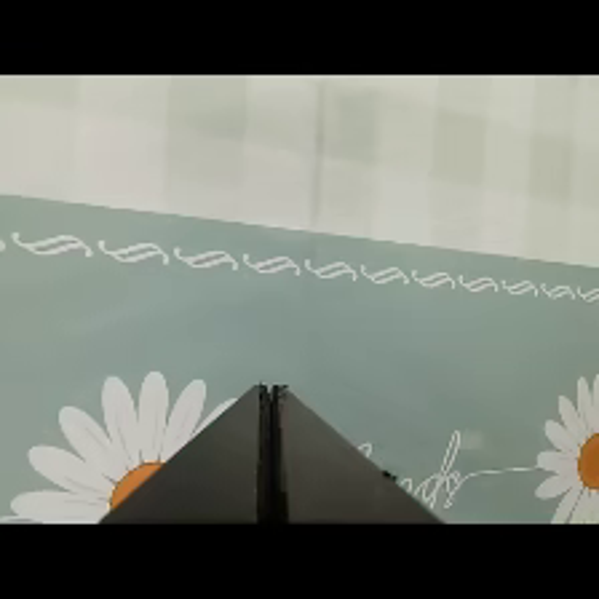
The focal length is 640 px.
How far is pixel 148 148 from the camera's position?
0.933ft

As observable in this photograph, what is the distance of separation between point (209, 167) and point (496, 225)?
18.2cm

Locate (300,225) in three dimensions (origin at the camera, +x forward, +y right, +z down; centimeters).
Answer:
(32.2, 1.1, -4.2)

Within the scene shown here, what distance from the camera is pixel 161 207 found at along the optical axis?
288 millimetres

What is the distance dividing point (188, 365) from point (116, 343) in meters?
0.035

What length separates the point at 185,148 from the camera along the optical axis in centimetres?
29.3

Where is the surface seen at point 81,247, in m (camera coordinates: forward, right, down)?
(0.273, -0.084, -0.027)

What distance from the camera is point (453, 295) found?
369mm

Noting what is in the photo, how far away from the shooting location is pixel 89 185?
273 mm

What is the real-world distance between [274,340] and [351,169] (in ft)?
0.323

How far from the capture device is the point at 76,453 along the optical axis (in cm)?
27.5

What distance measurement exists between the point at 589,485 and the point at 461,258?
18.9 cm

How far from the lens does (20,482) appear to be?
265 mm

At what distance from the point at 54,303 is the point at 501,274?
256mm

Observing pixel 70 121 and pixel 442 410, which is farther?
pixel 442 410

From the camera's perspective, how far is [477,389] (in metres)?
0.381

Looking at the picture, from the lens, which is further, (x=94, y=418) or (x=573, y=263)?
(x=573, y=263)

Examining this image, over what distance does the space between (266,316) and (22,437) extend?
12.2 centimetres

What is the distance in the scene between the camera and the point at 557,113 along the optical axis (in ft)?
1.319

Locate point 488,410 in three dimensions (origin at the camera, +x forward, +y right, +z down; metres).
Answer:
(0.385, 0.125, 0.060)
